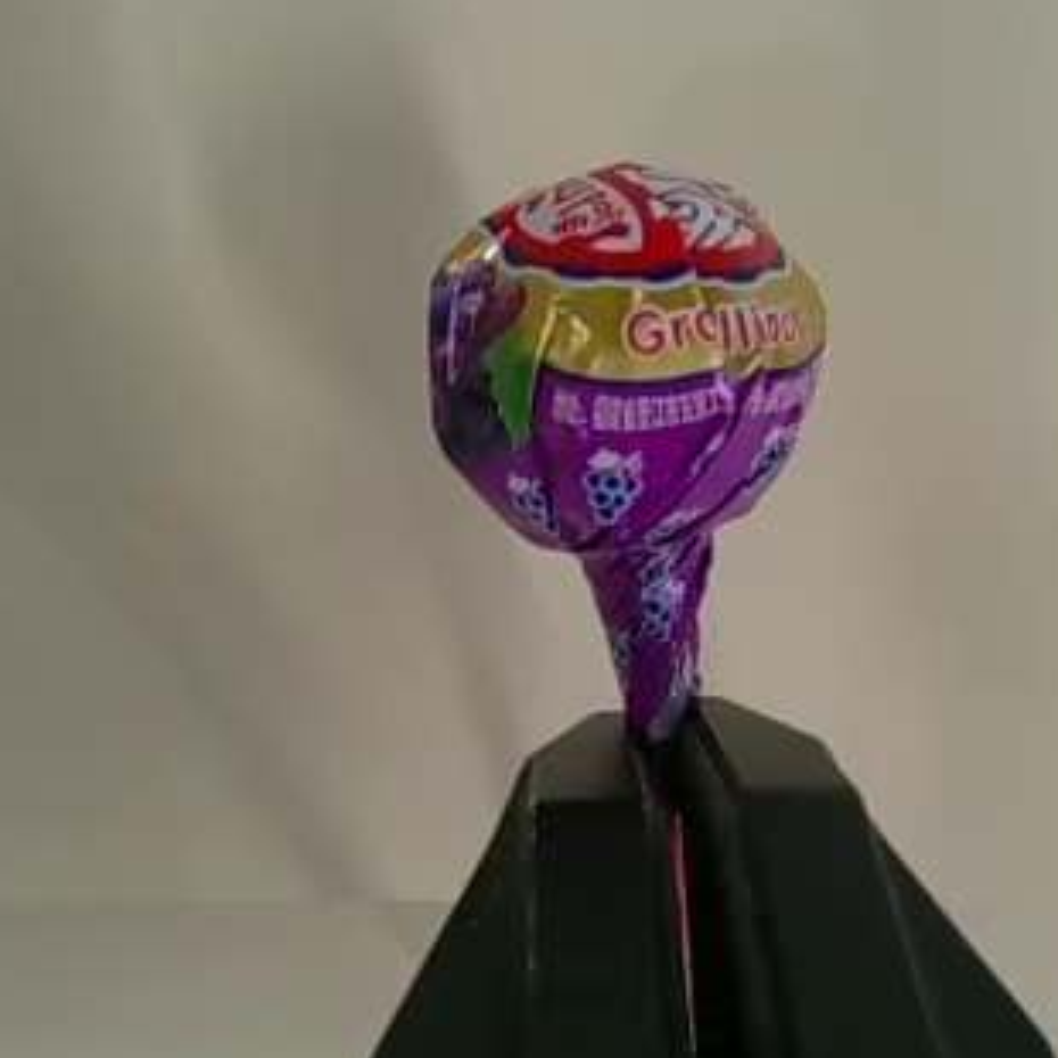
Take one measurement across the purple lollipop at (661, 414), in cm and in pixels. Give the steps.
Physical size ≈ 2.6 cm
Edge pixels: (507, 524), (824, 299)
Size in pixels = sqrt((824 - 507)^2 + (524 - 299)^2) = 389 px
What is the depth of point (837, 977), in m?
0.066
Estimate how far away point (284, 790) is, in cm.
12.2
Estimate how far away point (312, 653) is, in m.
0.124
